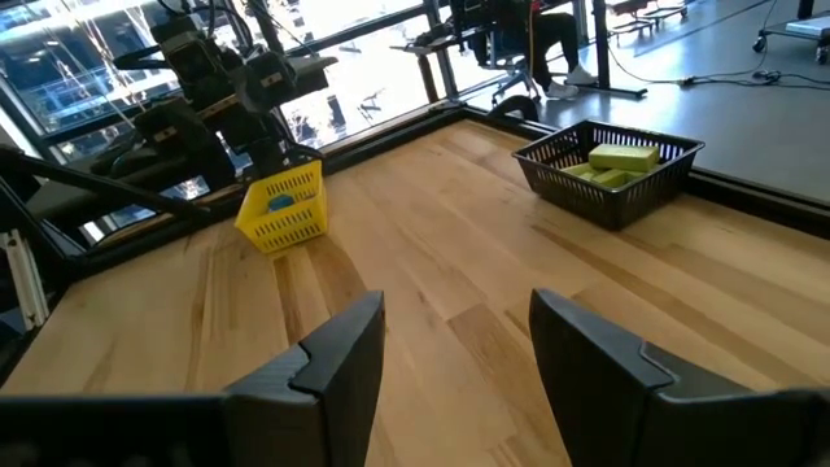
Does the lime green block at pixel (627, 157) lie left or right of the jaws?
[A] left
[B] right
B
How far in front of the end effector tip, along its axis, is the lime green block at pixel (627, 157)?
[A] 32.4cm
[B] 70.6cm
A
